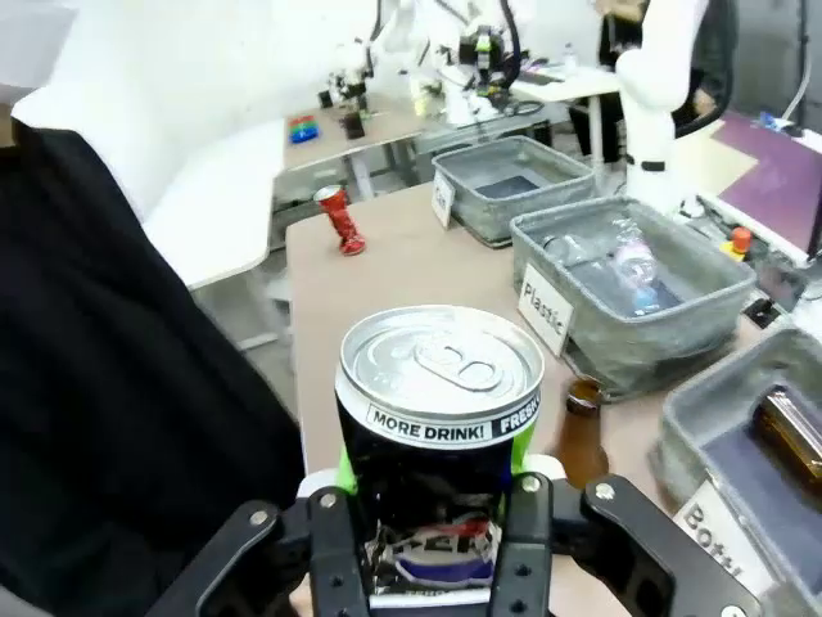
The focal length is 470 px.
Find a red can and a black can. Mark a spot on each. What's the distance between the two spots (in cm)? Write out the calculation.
Red can: pixel (343, 219), depth ~ 81.3 cm
Black can: pixel (437, 426), depth ~ 10.6 cm
Offset in the image plane ~ 23.5 cm
Depth offset = 81.3 - 10.6 = 70.7 cm
Distance = sqrt(offset in the image plane**2 + depth offset**2) = sqrt(23.5**2 + 70.7**2) = 74.5 cm
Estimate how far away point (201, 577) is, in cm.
8.2
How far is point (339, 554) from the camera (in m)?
0.090
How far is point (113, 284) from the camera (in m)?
0.356
